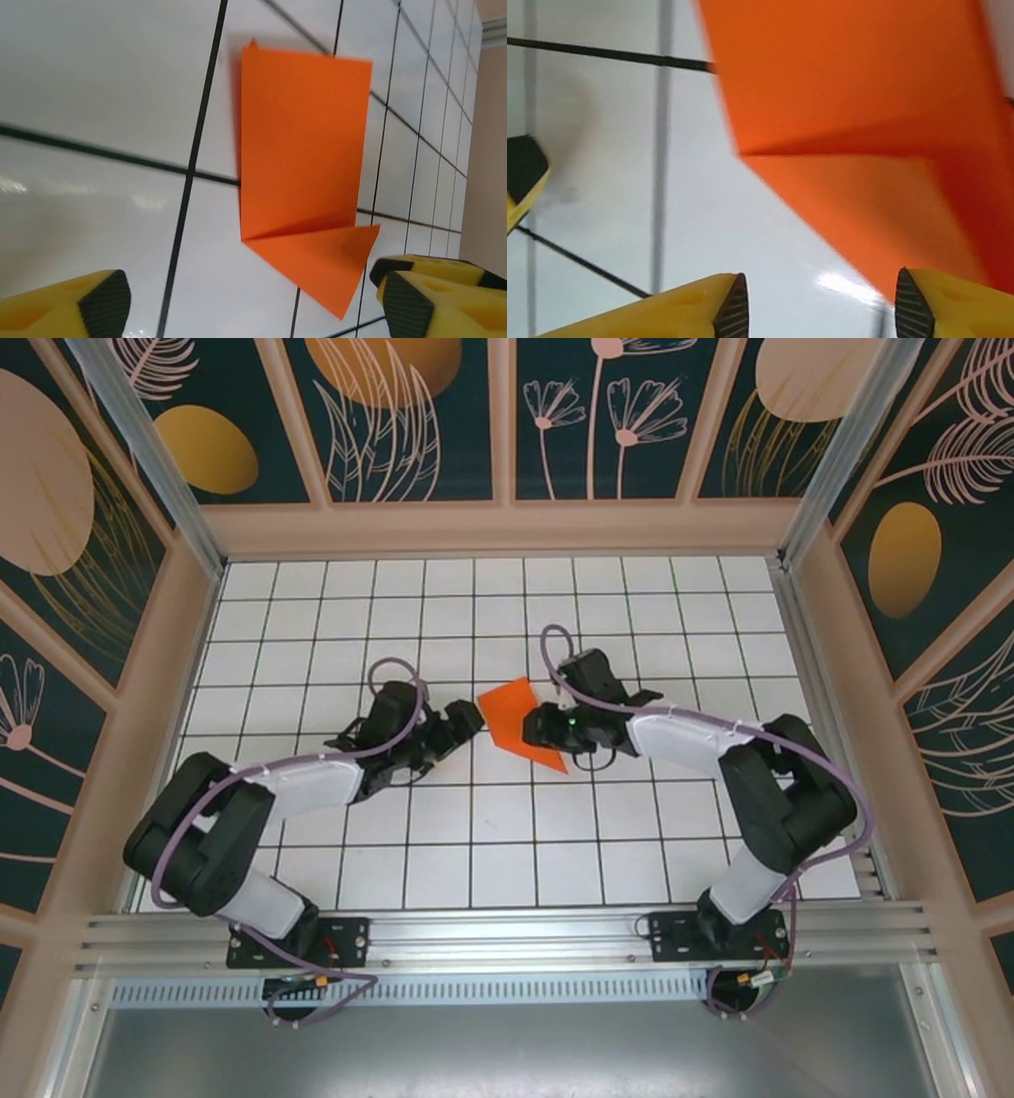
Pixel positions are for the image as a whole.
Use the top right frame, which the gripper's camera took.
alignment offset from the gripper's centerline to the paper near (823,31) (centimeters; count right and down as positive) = 0.1, -3.5
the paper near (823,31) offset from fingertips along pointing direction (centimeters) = 6.4
